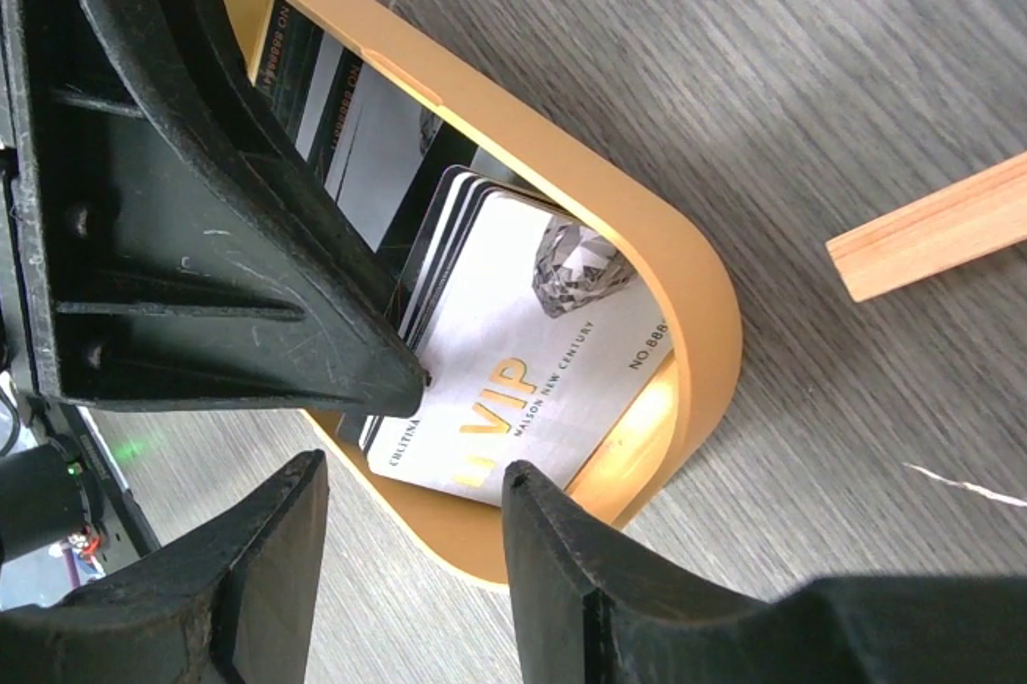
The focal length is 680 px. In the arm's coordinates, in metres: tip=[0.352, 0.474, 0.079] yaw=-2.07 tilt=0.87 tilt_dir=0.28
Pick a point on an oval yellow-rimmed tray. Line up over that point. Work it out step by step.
Oval yellow-rimmed tray: pixel (464, 87)
Going straight down, the gripper lands at: (492, 428)
Offset right in the image ≈ -0.006 m
Offset up in the image ≈ 0.081 m
Image right, in the arm's axes = (cos(yaw), sin(yaw)) = (cos(-2.07), sin(-2.07)) = (-0.479, -0.878)
Image up, in the arm's axes = (-sin(yaw), cos(yaw)) = (0.878, -0.479)
Move = offset right * image right + offset up * image up = -0.006 * (-0.479, -0.878) + 0.081 * (0.878, -0.479) = (0.074, -0.034) m
Target = tip + move = (0.352, 0.474) + (0.074, -0.034) = (0.426, 0.440) m
Distance to move = sqrt(0.074^2 + (-0.034)^2) = 0.081 m
Already lined up (within 0.02 m)? 0.081 >= 0.02, so no
